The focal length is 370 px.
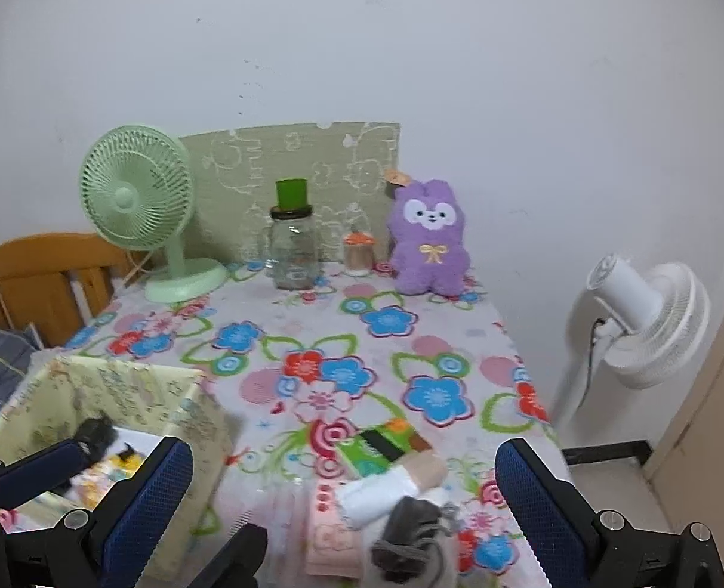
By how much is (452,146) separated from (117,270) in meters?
0.805

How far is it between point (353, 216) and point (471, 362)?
1.284 feet

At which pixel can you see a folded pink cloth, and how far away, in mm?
(331, 548), 222 mm

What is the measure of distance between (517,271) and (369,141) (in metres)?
0.410

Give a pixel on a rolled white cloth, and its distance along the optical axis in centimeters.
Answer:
(382, 495), 23.9 centimeters

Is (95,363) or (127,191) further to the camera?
(127,191)

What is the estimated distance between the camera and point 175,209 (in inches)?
19.90

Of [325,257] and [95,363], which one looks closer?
[95,363]

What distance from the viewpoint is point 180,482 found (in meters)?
0.089

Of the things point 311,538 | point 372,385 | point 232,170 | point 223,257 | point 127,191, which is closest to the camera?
point 311,538

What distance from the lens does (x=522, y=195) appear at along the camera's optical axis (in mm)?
681

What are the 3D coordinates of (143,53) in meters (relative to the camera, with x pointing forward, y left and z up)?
(0.548, 0.440, 0.525)

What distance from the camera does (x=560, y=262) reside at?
2.413 ft

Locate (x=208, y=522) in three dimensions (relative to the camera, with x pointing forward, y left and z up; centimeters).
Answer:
(24.1, 12.7, -18.6)

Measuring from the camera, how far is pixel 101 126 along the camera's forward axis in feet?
2.004

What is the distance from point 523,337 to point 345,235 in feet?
1.577

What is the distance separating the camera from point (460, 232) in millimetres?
627

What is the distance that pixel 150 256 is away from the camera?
75.6 centimetres

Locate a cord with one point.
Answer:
(409, 537)

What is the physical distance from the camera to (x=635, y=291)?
56.1 cm
